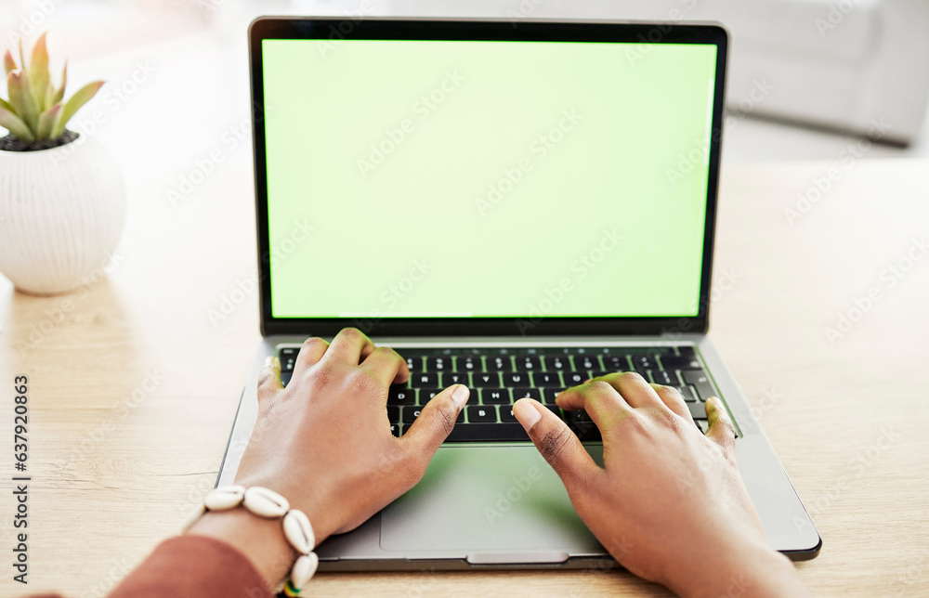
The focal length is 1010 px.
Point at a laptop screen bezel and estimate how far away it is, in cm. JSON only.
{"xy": [478, 34], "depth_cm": 63.8}
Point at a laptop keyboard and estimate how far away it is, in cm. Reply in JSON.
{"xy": [529, 382], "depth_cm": 62.4}
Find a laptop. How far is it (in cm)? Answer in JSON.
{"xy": [496, 253], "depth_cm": 66.7}
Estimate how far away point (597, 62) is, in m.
0.643
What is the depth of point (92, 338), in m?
0.692
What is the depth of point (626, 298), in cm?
67.4
